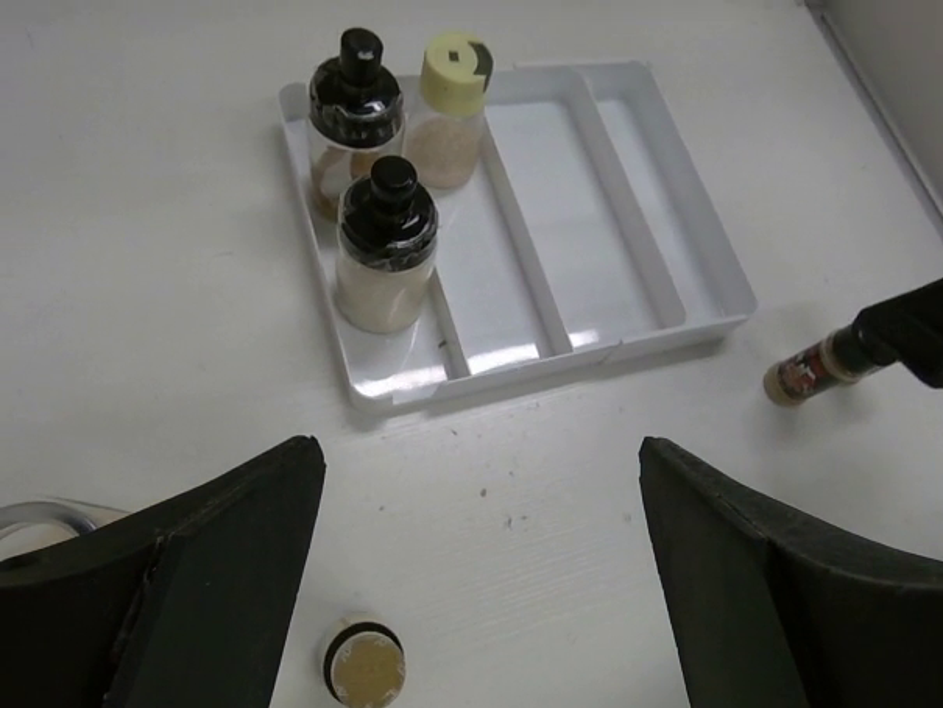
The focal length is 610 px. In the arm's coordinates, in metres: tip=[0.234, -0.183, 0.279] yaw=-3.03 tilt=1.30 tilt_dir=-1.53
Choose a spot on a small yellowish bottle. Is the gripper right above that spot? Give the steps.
Small yellowish bottle: pixel (367, 669)
Where the gripper would land: (393, 567)
Gap right in the image ≈ -0.018 m
Gap up in the image ≈ -0.054 m
Image right, in the arm's axes = (cos(yaw), sin(yaw)) = (cos(-3.03), sin(-3.03)) = (-0.994, -0.111)
Image up, in the arm's axes = (-sin(yaw), cos(yaw)) = (0.111, -0.994)
Move = gap right · image right + gap up · image up = -0.018 · (-0.994, -0.111) + (-0.054) · (0.111, -0.994) = (0.012, 0.056) m
Target = tip + move = (0.234, -0.183) + (0.012, 0.056) = (0.246, -0.127) m
Distance to move = √(0.012² + 0.056²) = 0.057 m
Lined up (within 0.02 m)? 0.057 ≥ 0.02, so no
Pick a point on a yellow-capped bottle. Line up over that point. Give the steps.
Yellow-capped bottle: pixel (454, 109)
Where the gripper would land: (393, 567)
Gap right in the image ≈ 0.015 m
Gap up in the image ≈ 0.296 m
Image right, in the arm's axes = (cos(yaw), sin(yaw)) = (cos(-3.03), sin(-3.03)) = (-0.994, -0.111)
Image up, in the arm's axes = (-sin(yaw), cos(yaw)) = (0.111, -0.994)
Move = gap right · image right + gap up · image up = 0.015 · (-0.994, -0.111) + 0.296 · (0.111, -0.994) = (0.018, -0.296) m
Target = tip + move = (0.234, -0.183) + (0.018, -0.296) = (0.252, -0.479) m
Distance to move = √(0.018² + (-0.296)²) = 0.297 m
Lined up to begin with (within 0.02 m)? 0.297 ≥ 0.02, so no
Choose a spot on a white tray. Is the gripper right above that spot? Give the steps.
White tray: pixel (624, 205)
Where the gripper would land: (393, 567)
Gap right in the image ≈ 0.175 m
Gap up in the image ≈ 0.301 m
Image right, in the arm's axes = (cos(yaw), sin(yaw)) = (cos(-3.03), sin(-3.03)) = (-0.994, -0.111)
Image up, in the arm's axes = (-sin(yaw), cos(yaw)) = (0.111, -0.994)
Move = gap right · image right + gap up · image up = 0.175 · (-0.994, -0.111) + 0.301 · (0.111, -0.994) = (-0.141, -0.319) m
Target = tip + move = (0.234, -0.183) + (-0.141, -0.319) = (0.093, -0.502) m
Distance to move = √((-0.141)² + (-0.319)²) = 0.349 m
Lined up (within 0.02 m)? 0.349 ≥ 0.02, so no
